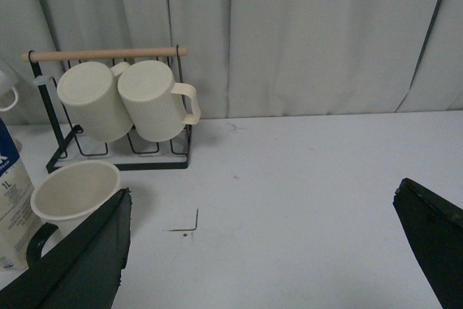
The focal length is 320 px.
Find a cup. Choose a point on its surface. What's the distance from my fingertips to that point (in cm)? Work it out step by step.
Where the fingertips would meet: at (249, 190), depth ≈ 10.0 cm
Cup: at (150, 93), depth ≈ 41.2 cm
Ahead = object depth − fingertip depth = 41.2 − 10.0 = 31.2 cm
Right of the fingertips ≈ -10.1 cm
Down from the fingertips ≈ -5.4 cm
Distance = √(ahead² + right² + down²) = √(31.2² + (-10.1)² + (-5.4)²) = 33.2 cm
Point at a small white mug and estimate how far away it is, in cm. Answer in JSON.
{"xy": [75, 189], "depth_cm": 39.4}
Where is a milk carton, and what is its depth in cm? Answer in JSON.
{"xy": [0, 221], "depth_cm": 32.3}
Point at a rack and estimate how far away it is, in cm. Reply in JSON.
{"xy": [136, 154], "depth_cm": 52.9}
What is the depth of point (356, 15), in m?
0.514
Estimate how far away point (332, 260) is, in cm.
36.6
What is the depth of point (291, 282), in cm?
34.6
